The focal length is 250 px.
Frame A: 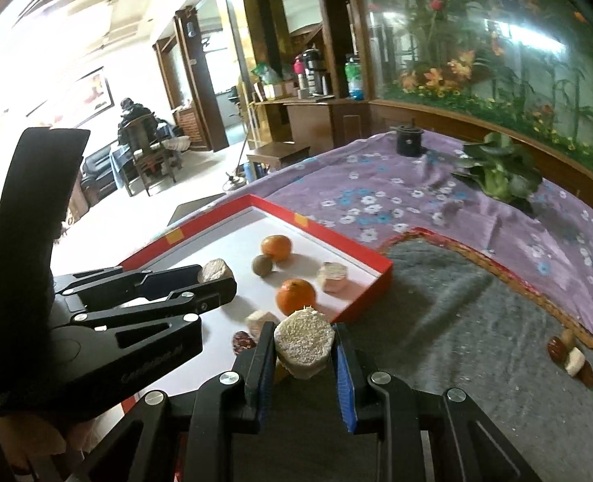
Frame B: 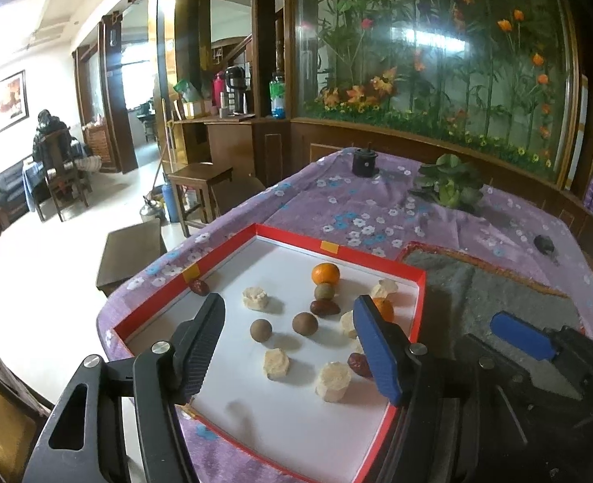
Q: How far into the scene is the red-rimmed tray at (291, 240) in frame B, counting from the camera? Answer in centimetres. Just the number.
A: 36.4
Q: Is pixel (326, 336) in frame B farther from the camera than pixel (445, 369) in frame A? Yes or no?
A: Yes.
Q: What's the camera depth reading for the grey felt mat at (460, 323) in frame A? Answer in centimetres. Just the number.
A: 18.5
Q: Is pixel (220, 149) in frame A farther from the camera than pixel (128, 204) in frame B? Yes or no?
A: Yes.
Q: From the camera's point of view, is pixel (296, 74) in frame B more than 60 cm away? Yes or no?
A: Yes.
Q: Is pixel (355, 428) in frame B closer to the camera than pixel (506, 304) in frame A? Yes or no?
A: Yes.
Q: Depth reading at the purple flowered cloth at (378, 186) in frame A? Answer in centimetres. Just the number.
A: 40.4
